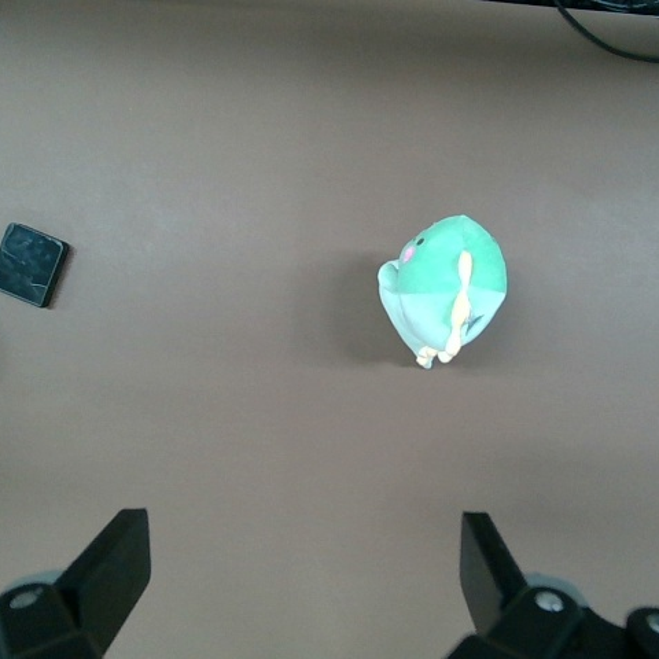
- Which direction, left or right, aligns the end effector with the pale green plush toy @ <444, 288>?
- Right.
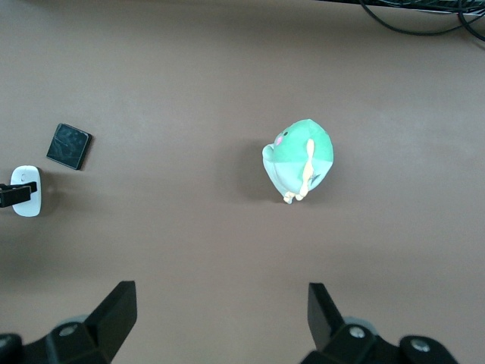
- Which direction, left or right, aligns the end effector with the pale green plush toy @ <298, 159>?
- Right.
